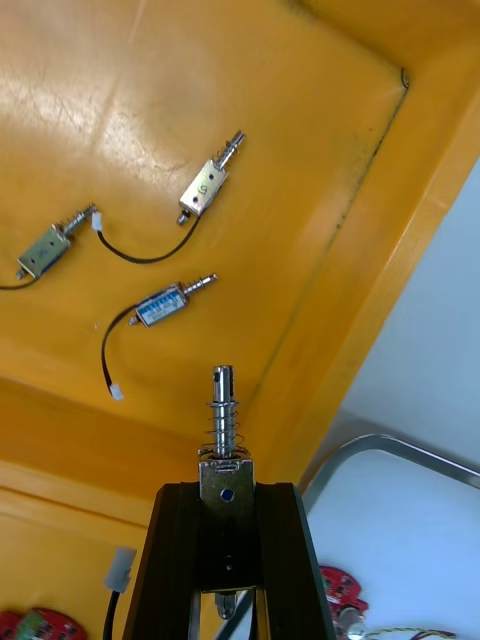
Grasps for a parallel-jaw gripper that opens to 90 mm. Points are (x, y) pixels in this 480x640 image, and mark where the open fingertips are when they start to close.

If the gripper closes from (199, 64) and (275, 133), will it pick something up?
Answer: No

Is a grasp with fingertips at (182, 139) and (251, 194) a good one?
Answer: Yes

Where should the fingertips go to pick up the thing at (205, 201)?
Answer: [[168, 182], [223, 218]]

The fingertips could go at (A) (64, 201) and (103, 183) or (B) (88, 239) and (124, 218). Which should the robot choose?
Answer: B

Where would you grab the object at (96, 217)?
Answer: [[88, 250], [132, 227]]

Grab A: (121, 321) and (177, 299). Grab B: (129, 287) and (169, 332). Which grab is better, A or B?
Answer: B

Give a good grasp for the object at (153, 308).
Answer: [[155, 271], [187, 321]]

